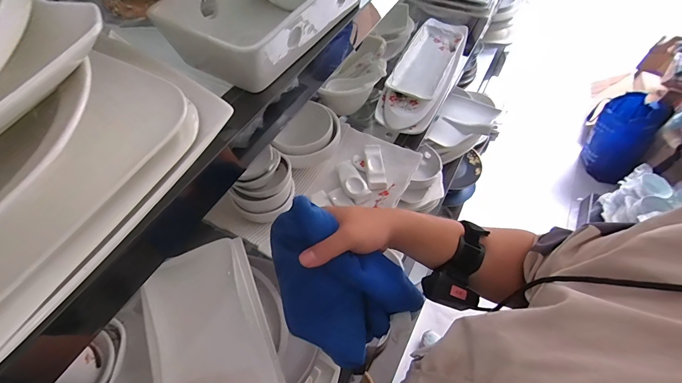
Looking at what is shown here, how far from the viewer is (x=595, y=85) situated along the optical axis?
6.968 ft

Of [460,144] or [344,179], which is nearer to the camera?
[344,179]

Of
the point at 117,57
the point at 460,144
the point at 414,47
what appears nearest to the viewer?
the point at 117,57

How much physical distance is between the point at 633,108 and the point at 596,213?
542 millimetres

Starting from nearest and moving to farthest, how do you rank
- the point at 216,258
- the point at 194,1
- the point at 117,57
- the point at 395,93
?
the point at 117,57 < the point at 194,1 < the point at 216,258 < the point at 395,93

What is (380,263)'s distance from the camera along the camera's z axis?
0.399 metres

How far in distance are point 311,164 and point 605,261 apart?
47.3cm

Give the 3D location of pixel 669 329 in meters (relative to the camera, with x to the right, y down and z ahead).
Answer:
(0.192, 0.081, 0.199)

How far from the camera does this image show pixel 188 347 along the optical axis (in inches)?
18.46

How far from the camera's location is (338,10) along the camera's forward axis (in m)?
0.400

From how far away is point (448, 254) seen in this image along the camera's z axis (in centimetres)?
42.4

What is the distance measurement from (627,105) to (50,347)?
2.251m

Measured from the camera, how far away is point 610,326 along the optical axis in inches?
8.69

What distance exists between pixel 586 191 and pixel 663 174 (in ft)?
1.320

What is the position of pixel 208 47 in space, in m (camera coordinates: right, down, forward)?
(-0.122, -0.133, 0.314)

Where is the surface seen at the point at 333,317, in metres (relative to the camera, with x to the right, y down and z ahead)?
(-0.009, 0.146, 0.395)

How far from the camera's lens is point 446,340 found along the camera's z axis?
1.161 ft

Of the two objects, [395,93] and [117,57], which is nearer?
[117,57]

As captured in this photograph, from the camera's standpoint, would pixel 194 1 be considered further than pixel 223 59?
Yes

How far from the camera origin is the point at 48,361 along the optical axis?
1.313 feet

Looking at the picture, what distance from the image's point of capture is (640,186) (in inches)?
57.98

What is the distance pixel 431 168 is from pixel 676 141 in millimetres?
1380

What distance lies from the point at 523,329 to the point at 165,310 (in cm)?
46.5
